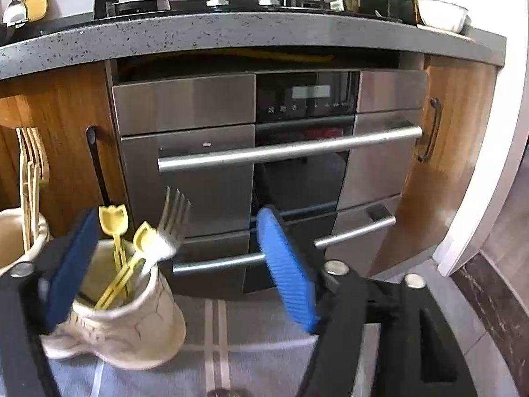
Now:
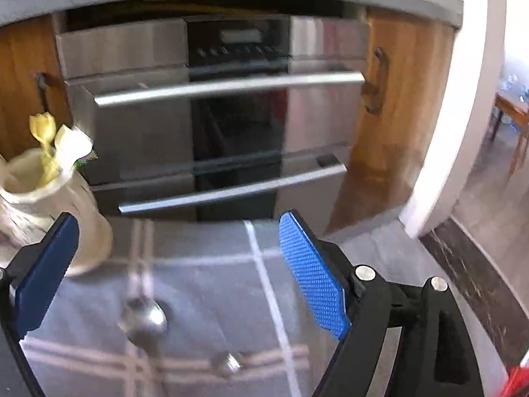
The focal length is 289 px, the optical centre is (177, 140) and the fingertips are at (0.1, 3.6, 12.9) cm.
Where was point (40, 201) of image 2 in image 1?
[121, 317]
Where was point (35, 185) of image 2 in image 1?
[108, 287]
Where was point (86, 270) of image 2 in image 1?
[160, 363]
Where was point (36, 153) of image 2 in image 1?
[106, 246]
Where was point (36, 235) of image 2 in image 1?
[113, 344]
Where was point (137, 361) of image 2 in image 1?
out of view
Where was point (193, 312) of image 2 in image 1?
out of view
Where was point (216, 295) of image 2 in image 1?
[292, 380]
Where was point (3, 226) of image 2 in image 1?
[71, 329]
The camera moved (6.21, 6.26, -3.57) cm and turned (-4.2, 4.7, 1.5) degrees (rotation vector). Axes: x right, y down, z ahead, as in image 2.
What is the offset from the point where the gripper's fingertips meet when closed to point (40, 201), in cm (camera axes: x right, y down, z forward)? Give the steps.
Same point in image 1: (121, 317)
Lens distortion: too large to triangulate
Estimated depth: about 21.4 cm
Right of the camera: about -11.1 cm
Down from the camera: about 5.0 cm
Offset = (right, down, depth) - fingertips = (-11.1, 5.0, 21.4) - (0.1, 3.6, 12.9) = (-11.2, 1.4, 8.5) cm
Between the fingers? no
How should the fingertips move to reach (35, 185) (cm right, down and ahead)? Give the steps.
Same point in image 1: (108, 287)
Lens distortion: too large to triangulate
Estimated depth: about 26.6 cm
Right of the camera: about -14.4 cm
Down from the camera: about 4.6 cm
Offset = (right, down, depth) - fingertips = (-14.4, 4.6, 26.6) - (0.1, 3.6, 12.9) = (-14.5, 1.0, 13.7) cm
Between the fingers? no
